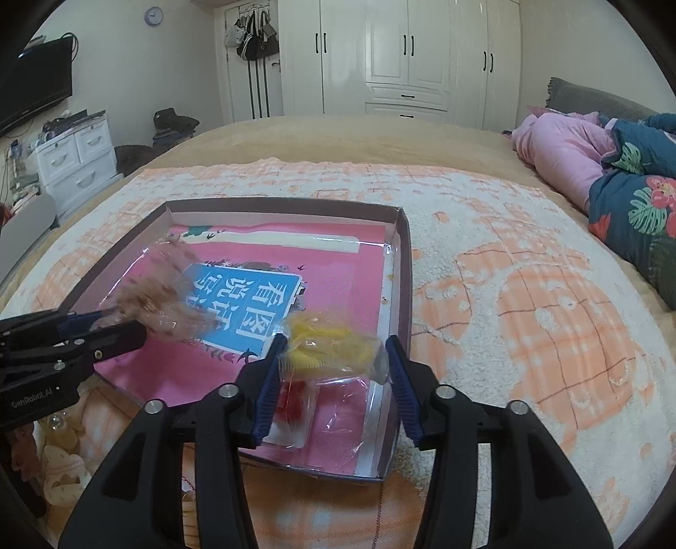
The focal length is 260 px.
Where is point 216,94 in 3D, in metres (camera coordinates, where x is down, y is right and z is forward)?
(-2.265, -1.464, 2.369)

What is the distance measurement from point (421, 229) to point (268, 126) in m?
1.044

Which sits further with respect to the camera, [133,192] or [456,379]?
[133,192]

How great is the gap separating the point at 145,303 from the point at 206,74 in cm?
334.6

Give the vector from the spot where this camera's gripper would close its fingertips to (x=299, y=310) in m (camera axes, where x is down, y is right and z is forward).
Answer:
(-0.012, -0.028, 0.064)

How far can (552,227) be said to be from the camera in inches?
11.71

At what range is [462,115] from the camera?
1926 millimetres

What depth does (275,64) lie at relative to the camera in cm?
214.9

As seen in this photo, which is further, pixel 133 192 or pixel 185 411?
pixel 133 192

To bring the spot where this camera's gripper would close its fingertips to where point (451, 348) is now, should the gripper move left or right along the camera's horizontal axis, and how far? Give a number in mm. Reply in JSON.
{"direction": "right", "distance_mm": 79}

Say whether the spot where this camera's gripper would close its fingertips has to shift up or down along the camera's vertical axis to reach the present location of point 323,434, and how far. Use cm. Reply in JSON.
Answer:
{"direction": "down", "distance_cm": 5.0}

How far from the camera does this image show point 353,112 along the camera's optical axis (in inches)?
82.69

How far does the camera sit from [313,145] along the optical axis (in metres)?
0.609

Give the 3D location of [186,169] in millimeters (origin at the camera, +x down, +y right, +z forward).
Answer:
(-265, -362, 519)

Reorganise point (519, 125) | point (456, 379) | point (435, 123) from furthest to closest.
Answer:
point (519, 125) → point (435, 123) → point (456, 379)

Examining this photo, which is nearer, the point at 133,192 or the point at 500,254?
the point at 500,254

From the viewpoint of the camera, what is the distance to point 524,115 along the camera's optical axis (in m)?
1.663

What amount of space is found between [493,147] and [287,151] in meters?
0.837

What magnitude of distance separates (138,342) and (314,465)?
126 mm

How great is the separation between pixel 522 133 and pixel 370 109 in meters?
1.781

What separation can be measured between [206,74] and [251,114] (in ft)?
2.687

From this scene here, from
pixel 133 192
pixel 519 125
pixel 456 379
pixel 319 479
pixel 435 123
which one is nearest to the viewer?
pixel 319 479

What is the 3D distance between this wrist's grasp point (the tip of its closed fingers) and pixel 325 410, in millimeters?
42

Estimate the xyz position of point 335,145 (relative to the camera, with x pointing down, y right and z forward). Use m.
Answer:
(-0.341, 0.000, 0.608)

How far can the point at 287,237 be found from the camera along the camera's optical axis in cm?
26.7

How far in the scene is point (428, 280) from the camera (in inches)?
8.34

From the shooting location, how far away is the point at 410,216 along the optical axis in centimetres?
29.2
